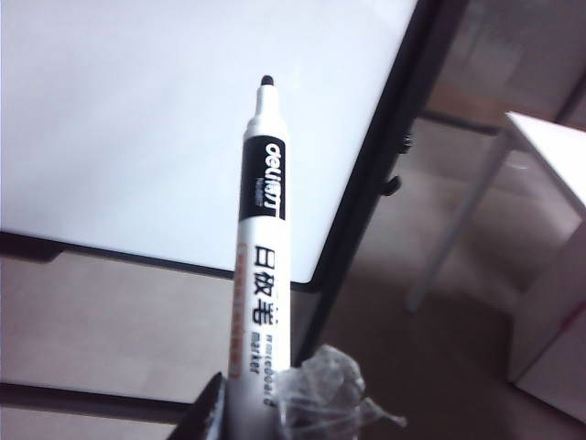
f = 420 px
Query: How much further from the lens than the spot at (164, 116) is the spot at (433, 288), in m? Roughly is fine.
Result: 1.3 meters.
Query: Looking at this photo, what's the depth of the spot at (360, 264), in m? Roughly is fine.
Result: 1.7 meters.
Query: Of the two, the spot at (72, 332) and the spot at (60, 60), which one is farther back?
Result: The spot at (72, 332).
Query: Any idea how far the spot at (164, 116) is from the spot at (481, 356), in m? Roughly is fine.
Result: 1.5 meters.
Query: What's the straight distance from the spot at (60, 60) over to the spot at (221, 266), in m? Roughly is fine.
Result: 0.3 meters.
Query: Work out how far the spot at (481, 356) is from the camera's viewpoint. (in m) Roughly is fine.
Result: 1.5 meters.
Query: Can you tell how far the spot at (221, 266) is from the camera, in m? Roughly is fine.
Result: 0.5 meters.
Query: Checking: how far is the spot at (72, 332) from the spot at (360, 264), in m? Roughly is fine.
Result: 1.1 meters.
